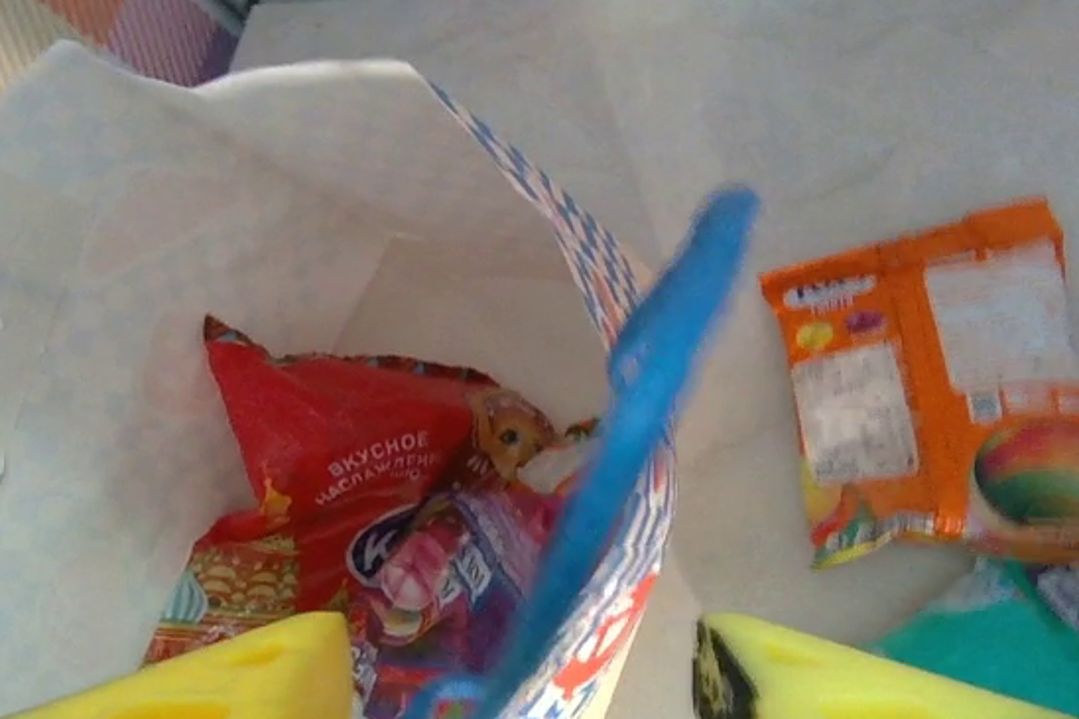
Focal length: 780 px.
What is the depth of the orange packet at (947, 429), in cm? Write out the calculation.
Physical span ≈ 14.6 cm
Opposite edges: (895, 241), (981, 550)
Span in the image = √((981 − 895)² + (550 − 241)²) = 321 px
Distance from the camera = focal length × physical span / span in the image = 780 × 14.6 / 321 = 35.5 cm
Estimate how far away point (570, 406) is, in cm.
45.2
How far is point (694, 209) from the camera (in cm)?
45.3
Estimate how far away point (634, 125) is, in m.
0.48
